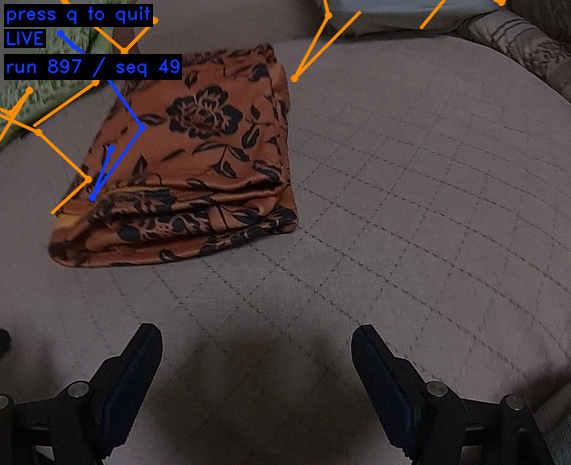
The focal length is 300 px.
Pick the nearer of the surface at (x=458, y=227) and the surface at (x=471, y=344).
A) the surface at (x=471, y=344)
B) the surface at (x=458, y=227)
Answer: A) the surface at (x=471, y=344)
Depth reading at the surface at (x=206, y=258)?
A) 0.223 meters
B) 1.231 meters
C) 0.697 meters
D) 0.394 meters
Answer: A) 0.223 meters
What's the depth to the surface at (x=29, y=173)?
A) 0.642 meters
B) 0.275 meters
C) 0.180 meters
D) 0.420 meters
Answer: D) 0.420 meters
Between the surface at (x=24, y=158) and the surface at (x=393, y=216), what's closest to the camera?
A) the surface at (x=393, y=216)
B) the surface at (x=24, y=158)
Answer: A) the surface at (x=393, y=216)
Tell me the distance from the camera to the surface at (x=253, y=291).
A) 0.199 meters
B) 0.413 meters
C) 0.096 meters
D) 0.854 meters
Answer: A) 0.199 meters
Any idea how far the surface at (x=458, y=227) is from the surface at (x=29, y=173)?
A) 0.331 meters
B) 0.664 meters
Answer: B) 0.664 meters
